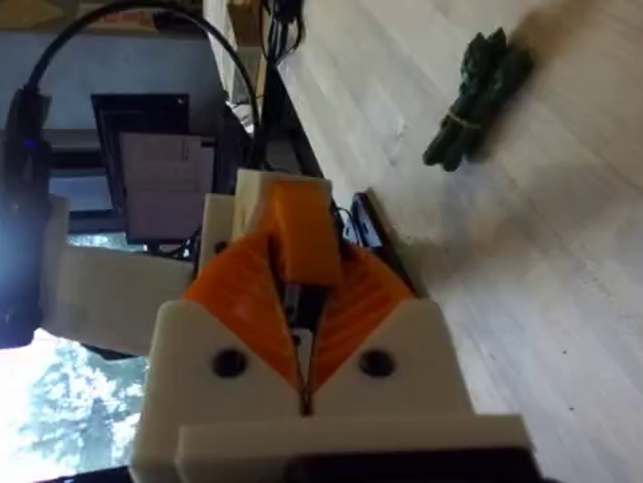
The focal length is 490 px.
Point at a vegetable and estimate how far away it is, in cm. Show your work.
Position in the image: (476, 81)
Edges: (434, 165), (508, 42)
Size in pixels = √((508 - 434)² + (165 - 42)²) = 144 px
Actual size ≈ 9.0 cm
Depth = focal length × actual size / size in pixels = 490 × 9.0 / 144 = 30.6 cm
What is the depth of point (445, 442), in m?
0.10
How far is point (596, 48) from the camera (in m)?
0.24
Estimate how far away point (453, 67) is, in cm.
35.7
